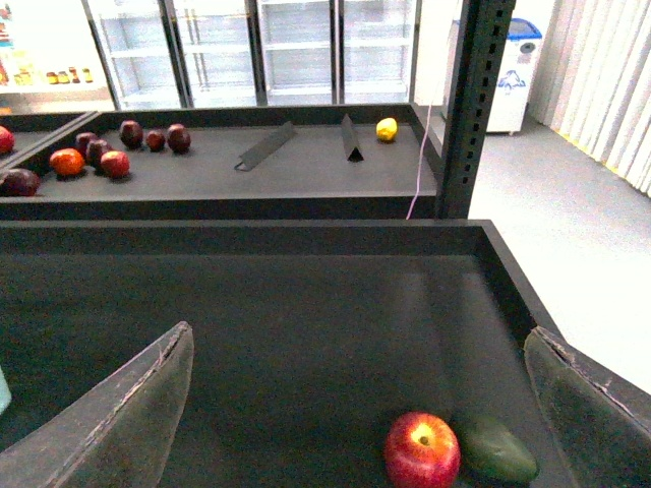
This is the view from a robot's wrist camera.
Q1. Figure out the distance from the fingertips to the green fruit.
A1. Roughly 42.4 centimetres.

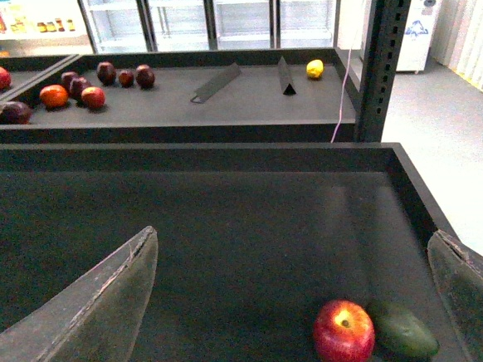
Q2. Figure out the distance from the fingertips to the green fruit.
A2. Roughly 42.4 centimetres.

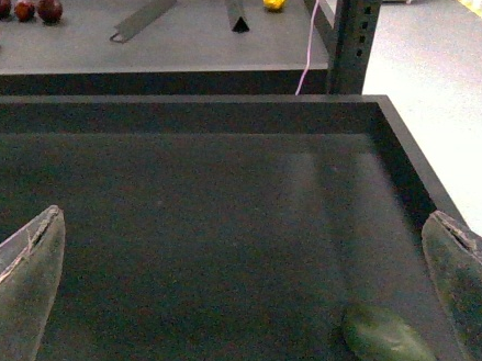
Q3. Figure out the distance from the fingertips to the green fruit at pixel (381, 340).
A3. Roughly 42.2 centimetres.

